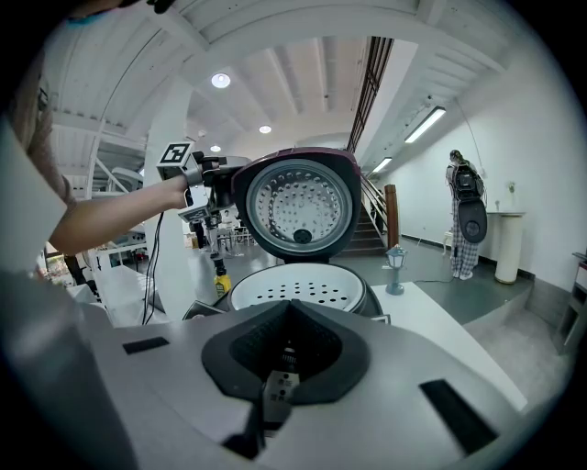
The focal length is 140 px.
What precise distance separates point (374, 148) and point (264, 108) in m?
5.486

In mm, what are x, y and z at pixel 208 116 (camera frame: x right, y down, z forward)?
(-3789, -5230, 4483)

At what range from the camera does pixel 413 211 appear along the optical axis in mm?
3032

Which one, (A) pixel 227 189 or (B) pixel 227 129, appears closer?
(A) pixel 227 189

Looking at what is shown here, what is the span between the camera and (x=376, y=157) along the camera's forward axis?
3.548m

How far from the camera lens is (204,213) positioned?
240 mm

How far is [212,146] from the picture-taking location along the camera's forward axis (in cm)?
616.1

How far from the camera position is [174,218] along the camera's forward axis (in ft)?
2.997

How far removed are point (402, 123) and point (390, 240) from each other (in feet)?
7.616

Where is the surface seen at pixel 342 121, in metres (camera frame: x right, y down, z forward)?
(2.431, -5.550, 5.571)

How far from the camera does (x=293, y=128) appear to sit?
242.70 inches

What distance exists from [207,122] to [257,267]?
7.117m

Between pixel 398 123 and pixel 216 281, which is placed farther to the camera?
pixel 398 123

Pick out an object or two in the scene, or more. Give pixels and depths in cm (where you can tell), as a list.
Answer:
- small lantern-like ornament [395, 262]: 43.6 cm
- tray [297, 286]
- yellow bottle [219, 280]: 43.6 cm

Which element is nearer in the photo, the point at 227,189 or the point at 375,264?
the point at 227,189

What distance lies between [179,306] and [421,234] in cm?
460.0

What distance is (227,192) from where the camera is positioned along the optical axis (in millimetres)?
279

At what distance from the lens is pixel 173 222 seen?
90.4 cm
